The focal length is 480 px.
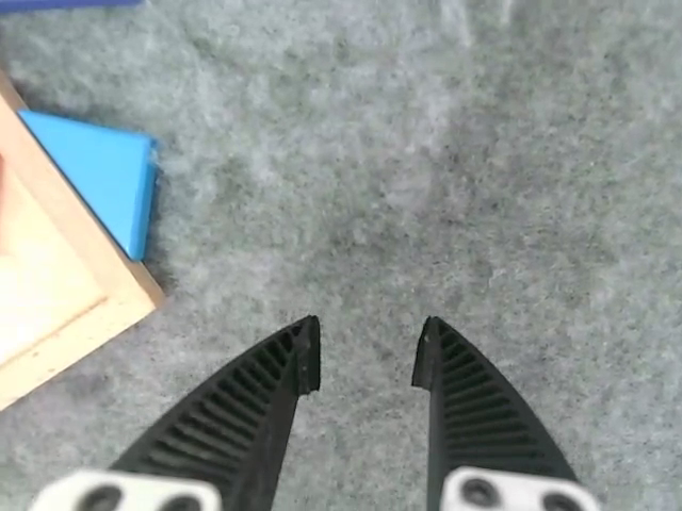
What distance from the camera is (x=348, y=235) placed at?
0.462 feet

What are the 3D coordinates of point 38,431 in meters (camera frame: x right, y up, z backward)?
(-0.092, -0.056, -0.149)

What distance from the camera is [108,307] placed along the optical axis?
5.33 inches

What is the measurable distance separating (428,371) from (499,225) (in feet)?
0.167

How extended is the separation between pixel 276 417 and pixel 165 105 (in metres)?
0.090

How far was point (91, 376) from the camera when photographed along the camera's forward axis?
14.7 centimetres

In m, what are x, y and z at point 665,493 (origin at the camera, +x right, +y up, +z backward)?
(0.108, -0.080, -0.157)

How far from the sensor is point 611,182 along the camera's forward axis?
141 millimetres

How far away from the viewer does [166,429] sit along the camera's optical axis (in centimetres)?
8.7

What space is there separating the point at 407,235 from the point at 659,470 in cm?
11.4

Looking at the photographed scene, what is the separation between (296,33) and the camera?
0.434 ft

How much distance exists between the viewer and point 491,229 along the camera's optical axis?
0.142 metres

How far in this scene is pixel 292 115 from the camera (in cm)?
13.5

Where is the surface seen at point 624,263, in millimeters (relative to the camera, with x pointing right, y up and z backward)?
(86, -4, -145)

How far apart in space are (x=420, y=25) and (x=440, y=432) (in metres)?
0.104

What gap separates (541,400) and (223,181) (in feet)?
0.387

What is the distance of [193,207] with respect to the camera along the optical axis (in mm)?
139

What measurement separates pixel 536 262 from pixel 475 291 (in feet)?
0.065
